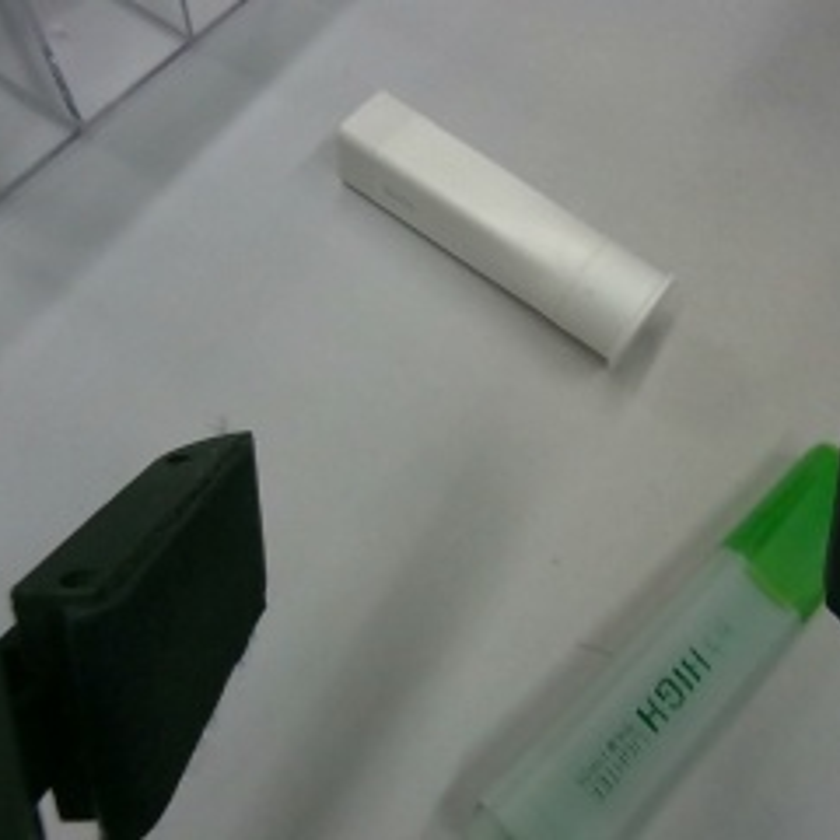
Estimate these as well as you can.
- Any idea how far the highlighter seen at (x=656, y=698) is from the white capped tube seen at (x=498, y=218), in inches? Leave out the unit.
= 4.4
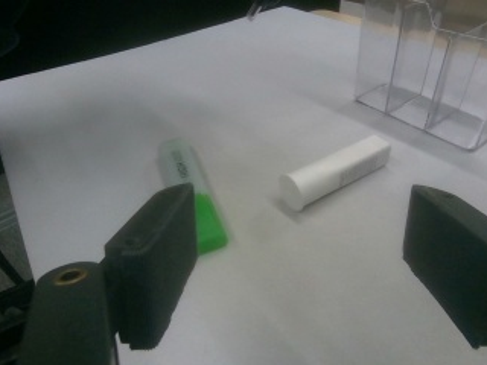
- Any idea how far the holder seen at (x=442, y=72) is from the cylinder seen at (x=337, y=169), in inches? Leave out the unit.
= 4.6
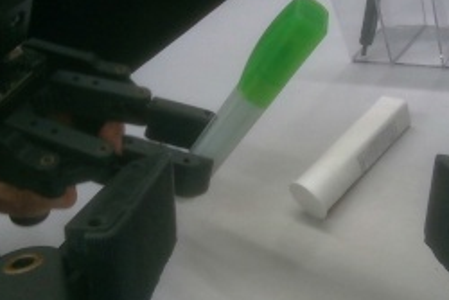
- Any idea how far the white stick-shaped block seen at (x=352, y=155) is from the highlighter seen at (x=272, y=61), in inches? Leave out the unit.
= 3.9
